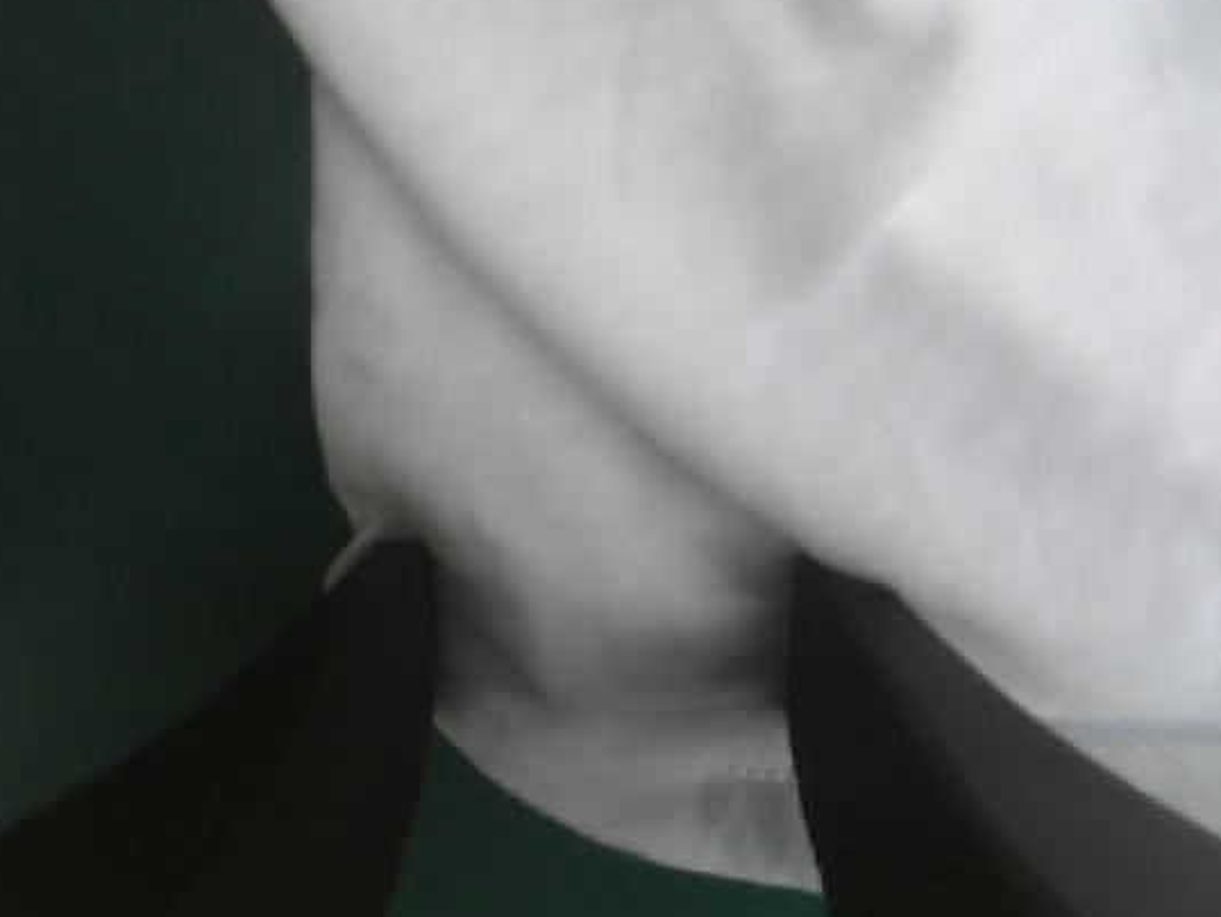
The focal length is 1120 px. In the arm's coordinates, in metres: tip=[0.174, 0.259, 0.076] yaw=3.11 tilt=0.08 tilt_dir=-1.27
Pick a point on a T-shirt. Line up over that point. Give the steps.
T-shirt: pixel (625, 747)
Going straight down, the gripper lands at: (610, 625)
Offset right in the image ≈ 0.002 m
Offset up in the image ≈ -0.014 m
Image right, in the arm's axes = (cos(yaw), sin(yaw)) = (cos(3.11), sin(3.11)) = (-1.000, 0.032)
Image up, in the arm's axes = (-sin(yaw), cos(yaw)) = (-0.032, -1.000)
Move = offset right × image right + offset up × image up = 0.002 × (-1.000, 0.032) + (-0.014) × (-0.032, -1.000) = (-0.002, 0.014) m
Target = tip + move = (0.174, 0.259) + (-0.002, 0.014) = (0.172, 0.273) m
Length of the move = √((-0.002)² + 0.014²) = 0.014 m
Lined up to begin with (within 0.02 m)? 0.014 < 0.02, so yes
